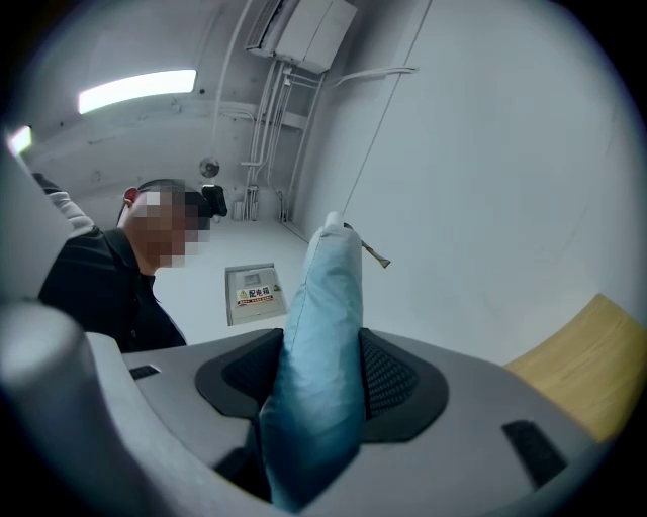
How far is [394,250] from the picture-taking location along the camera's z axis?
2.891 feet

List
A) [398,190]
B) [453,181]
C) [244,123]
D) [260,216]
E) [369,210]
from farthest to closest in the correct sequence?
[260,216] > [244,123] > [369,210] > [398,190] > [453,181]

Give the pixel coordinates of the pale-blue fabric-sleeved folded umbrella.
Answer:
(325, 293)

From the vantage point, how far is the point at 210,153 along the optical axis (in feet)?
4.06

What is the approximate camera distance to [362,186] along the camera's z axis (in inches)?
41.20

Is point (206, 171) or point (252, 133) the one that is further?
point (252, 133)

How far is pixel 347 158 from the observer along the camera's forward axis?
1.14 meters

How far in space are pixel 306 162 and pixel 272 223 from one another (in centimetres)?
89.4

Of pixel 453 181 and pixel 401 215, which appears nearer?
pixel 453 181

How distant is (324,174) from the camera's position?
4.710 ft

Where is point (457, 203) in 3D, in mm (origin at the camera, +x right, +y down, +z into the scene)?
(606, -242, 548)

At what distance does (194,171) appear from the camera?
4.116 ft

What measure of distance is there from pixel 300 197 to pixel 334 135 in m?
0.84

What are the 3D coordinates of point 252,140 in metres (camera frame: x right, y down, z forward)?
(-0.769, -1.230, 1.309)

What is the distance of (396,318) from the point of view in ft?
2.89

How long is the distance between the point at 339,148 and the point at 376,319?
1453mm

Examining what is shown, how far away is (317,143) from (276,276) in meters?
1.48

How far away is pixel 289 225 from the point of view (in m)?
2.03
